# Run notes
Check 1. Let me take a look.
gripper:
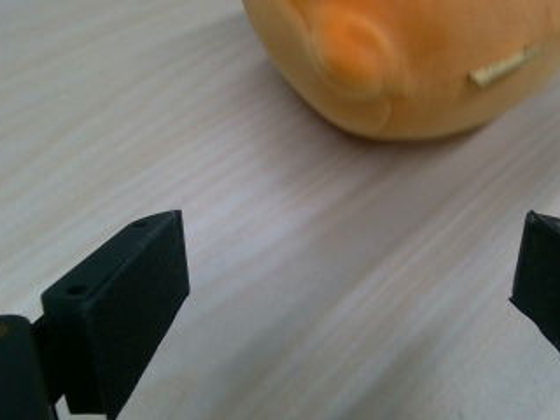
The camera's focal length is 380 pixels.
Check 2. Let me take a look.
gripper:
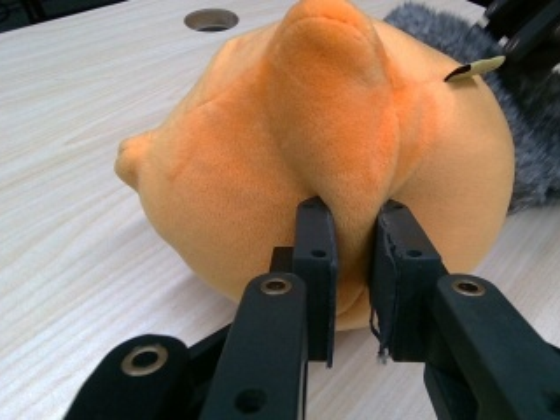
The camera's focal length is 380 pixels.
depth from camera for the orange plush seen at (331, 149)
about 3.6 in

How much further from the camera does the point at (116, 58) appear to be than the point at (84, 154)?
about 2.8 in

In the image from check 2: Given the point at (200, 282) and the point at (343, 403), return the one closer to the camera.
the point at (343, 403)

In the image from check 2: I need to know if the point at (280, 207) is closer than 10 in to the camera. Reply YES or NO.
YES

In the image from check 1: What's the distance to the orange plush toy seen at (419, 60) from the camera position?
about 4.4 in

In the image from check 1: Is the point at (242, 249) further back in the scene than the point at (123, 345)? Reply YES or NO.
YES

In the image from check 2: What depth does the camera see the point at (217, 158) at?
about 4.2 in

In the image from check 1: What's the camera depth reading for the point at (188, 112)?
about 7.1 in

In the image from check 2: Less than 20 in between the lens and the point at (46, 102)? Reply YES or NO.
YES

